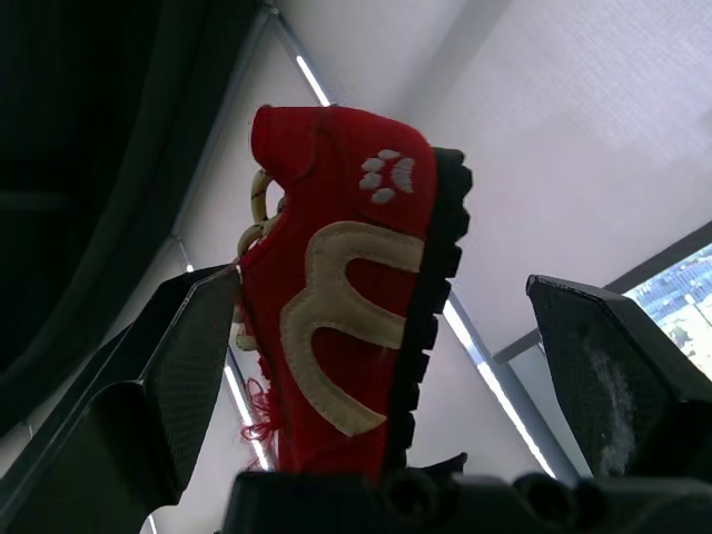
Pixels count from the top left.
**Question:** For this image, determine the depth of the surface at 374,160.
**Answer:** The camera depth at the surface at 374,160 is 10.6 cm.

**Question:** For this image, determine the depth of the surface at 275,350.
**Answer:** The camera depth at the surface at 275,350 is 11.7 cm.

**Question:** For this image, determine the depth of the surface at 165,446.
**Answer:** The camera depth at the surface at 165,446 is 6.8 cm.

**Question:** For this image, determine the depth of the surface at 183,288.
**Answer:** The camera depth at the surface at 183,288 is 8.3 cm.

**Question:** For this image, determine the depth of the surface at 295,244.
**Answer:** The camera depth at the surface at 295,244 is 11.3 cm.

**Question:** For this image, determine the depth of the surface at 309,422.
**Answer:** The camera depth at the surface at 309,422 is 11.6 cm.

